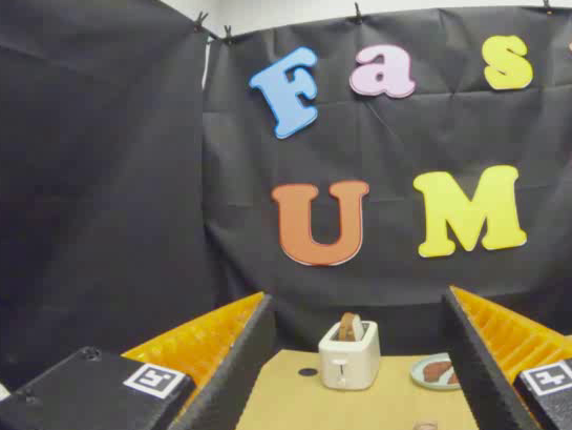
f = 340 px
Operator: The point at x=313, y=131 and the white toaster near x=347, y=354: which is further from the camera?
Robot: The point at x=313, y=131 is the more distant one.
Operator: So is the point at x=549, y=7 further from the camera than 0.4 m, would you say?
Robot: yep
